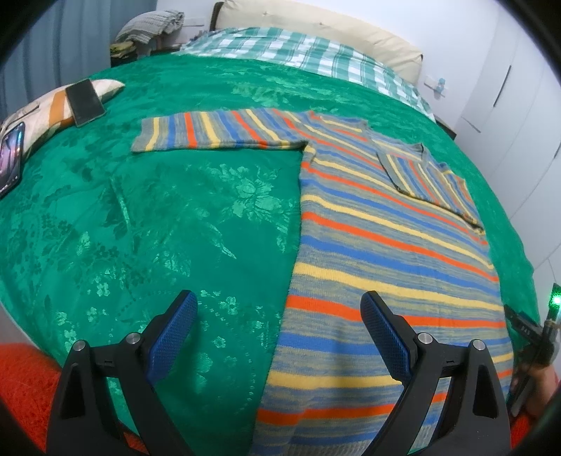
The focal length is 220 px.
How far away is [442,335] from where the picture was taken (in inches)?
5.66

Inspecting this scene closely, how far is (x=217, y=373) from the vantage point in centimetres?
11.1

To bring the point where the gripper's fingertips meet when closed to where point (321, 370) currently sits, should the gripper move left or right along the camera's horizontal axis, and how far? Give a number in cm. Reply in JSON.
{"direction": "right", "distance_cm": 3.0}

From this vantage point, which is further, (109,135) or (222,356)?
(109,135)

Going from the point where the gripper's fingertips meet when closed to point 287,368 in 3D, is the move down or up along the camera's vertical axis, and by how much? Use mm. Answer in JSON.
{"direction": "down", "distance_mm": 52}

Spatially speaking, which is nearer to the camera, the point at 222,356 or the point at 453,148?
the point at 222,356

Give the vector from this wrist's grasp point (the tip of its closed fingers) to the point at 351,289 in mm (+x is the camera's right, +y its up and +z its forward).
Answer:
(59, -11, 30)

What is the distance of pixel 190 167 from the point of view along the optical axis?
215 millimetres

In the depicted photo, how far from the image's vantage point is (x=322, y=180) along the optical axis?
0.786ft

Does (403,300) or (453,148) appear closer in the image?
(403,300)

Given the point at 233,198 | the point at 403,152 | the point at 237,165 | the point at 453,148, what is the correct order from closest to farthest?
1. the point at 233,198
2. the point at 237,165
3. the point at 403,152
4. the point at 453,148

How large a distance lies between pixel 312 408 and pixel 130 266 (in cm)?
16.5

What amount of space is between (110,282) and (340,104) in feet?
1.902

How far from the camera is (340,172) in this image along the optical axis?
260 mm

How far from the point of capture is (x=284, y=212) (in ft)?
0.666

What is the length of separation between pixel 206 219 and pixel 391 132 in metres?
0.473

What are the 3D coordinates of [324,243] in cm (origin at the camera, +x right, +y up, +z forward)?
(4.0, -1.0, 18.2)

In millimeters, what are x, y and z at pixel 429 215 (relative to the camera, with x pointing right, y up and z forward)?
(217, 23, 254)

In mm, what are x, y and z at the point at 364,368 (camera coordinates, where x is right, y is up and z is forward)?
(63, -99, 125)

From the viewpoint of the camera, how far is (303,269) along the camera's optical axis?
163mm

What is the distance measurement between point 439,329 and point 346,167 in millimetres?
227

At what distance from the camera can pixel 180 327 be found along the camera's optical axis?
0.301ft

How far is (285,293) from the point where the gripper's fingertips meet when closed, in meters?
0.027

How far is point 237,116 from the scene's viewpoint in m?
0.301

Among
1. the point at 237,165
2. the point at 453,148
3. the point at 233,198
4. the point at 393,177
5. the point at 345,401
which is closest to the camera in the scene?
the point at 345,401

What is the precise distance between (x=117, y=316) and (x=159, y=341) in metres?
0.081

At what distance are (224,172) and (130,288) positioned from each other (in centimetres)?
14.8
